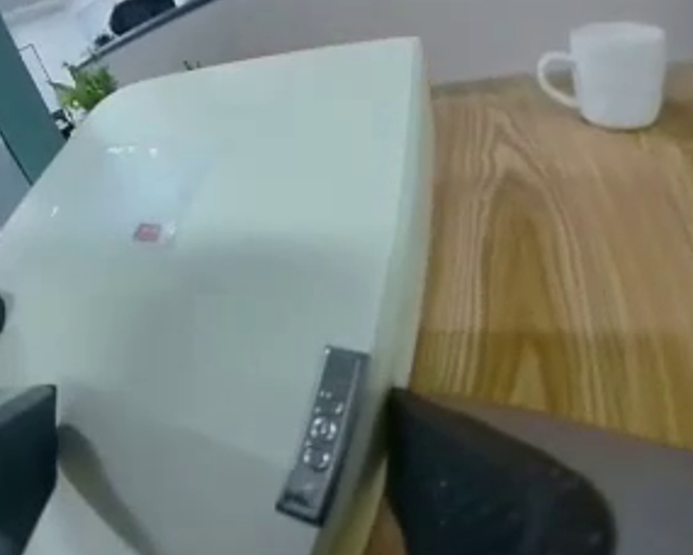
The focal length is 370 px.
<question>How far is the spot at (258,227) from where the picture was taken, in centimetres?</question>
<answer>10.3 cm</answer>
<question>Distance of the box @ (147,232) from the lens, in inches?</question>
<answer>4.2 in</answer>
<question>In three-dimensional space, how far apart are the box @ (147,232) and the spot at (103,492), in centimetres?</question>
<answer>7.9 cm</answer>
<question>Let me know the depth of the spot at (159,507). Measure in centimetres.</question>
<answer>7.4 cm</answer>
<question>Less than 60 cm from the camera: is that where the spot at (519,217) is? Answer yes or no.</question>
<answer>yes</answer>
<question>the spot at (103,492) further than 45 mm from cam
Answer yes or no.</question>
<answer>yes</answer>
